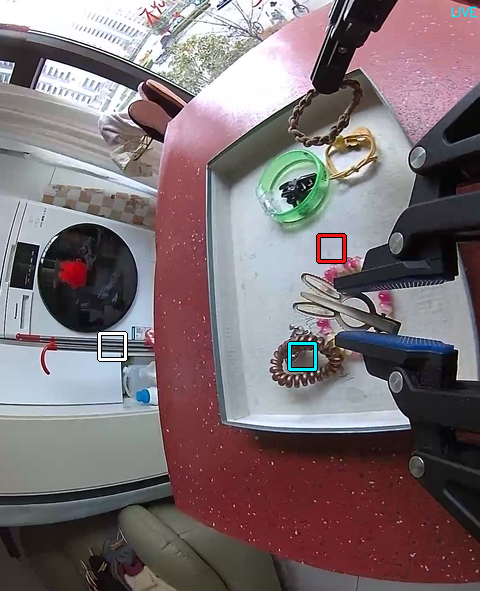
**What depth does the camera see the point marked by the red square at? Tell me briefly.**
That's 21.7 cm.

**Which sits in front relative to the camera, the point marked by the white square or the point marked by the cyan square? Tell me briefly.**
Should be the point marked by the cyan square.

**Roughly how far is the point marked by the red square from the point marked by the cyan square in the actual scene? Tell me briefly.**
Roughly 9.2 cm.

